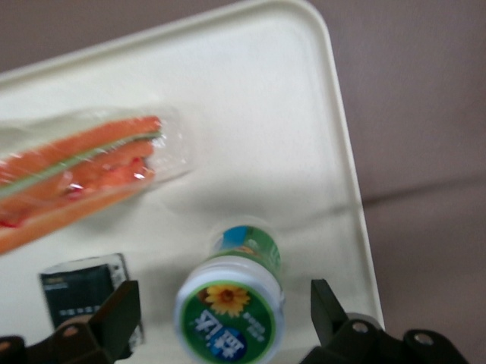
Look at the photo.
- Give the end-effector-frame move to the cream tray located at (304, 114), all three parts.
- 4.9 centimetres to the right; 9.3 centimetres up; 5.6 centimetres forward
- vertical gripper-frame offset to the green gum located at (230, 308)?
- 0.4 centimetres down
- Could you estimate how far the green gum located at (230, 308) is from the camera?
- roughly 13.7 centimetres
